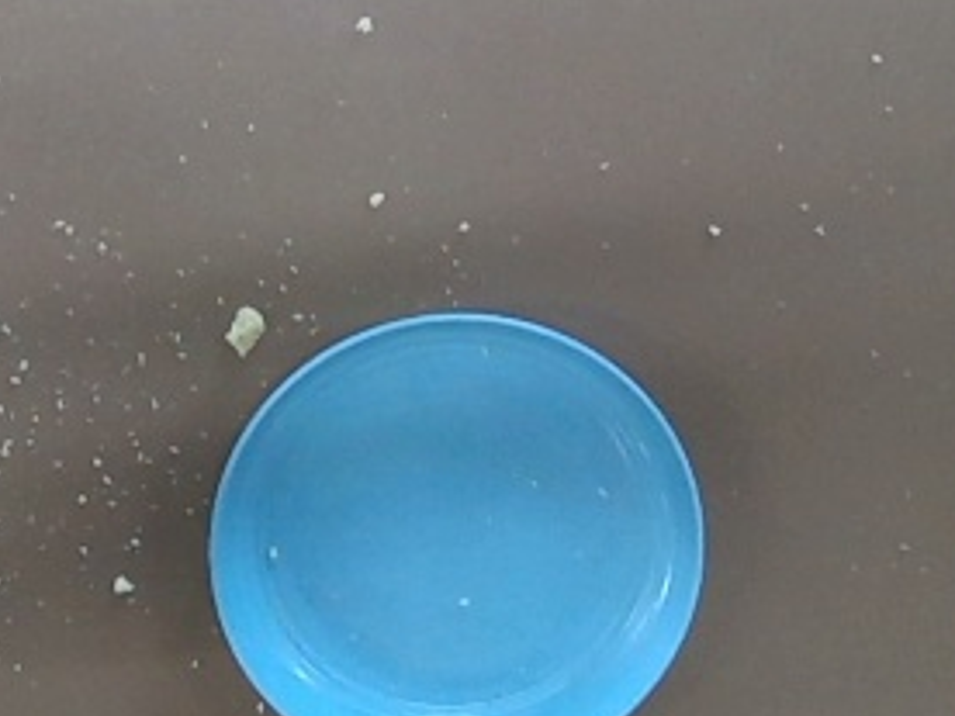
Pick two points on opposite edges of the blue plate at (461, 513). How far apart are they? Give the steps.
Real span: about 19.7 cm
Opposite edges: (212, 548), (700, 548)
Span in pixels = 700 - 212 = 488 px
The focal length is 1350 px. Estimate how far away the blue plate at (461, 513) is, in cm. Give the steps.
Depth = focal length * real span / span in pixels = 1350 * 19.7 / 488 = 54.5 cm
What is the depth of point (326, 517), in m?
0.556
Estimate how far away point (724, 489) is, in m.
0.559
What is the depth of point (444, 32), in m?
0.531
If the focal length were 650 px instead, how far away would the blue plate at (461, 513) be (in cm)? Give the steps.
Depth = focal length * real span / span in pixels = 650 * 19.7 / 488 = 26.2 cm
